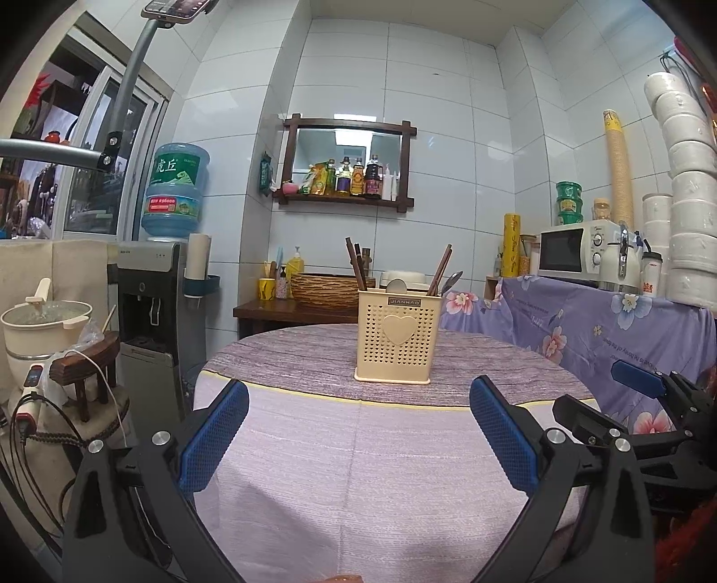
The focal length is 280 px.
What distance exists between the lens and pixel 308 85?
1.34 m

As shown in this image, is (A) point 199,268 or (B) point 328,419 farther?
(A) point 199,268

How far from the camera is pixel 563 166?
1.08m

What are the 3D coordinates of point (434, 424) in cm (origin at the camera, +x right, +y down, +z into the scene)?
(9.7, 16.0, 32.3)

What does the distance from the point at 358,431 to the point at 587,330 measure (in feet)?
2.78

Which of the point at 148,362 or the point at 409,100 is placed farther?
the point at 409,100

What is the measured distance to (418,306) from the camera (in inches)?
17.10

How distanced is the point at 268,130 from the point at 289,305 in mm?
893

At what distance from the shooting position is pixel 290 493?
0.629 ft

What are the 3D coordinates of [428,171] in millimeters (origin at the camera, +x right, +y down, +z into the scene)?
(403, -756, 1445)

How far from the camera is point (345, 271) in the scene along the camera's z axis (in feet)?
4.92

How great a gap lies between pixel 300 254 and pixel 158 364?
0.93m

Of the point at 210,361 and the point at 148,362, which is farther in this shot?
the point at 148,362

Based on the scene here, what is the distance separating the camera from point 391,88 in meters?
1.36

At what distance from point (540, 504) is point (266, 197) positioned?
1511 mm

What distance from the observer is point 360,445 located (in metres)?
0.28

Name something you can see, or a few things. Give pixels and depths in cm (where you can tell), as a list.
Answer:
- water dispenser (152,287)
- microwave (573,256): 88.6 cm
- cream perforated utensil holder (396,337): 44.4 cm
- woven basket (321,290): 108.1 cm
- floral purple cloth (583,327): 70.1 cm
- pot (45,322)

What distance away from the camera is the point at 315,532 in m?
0.16
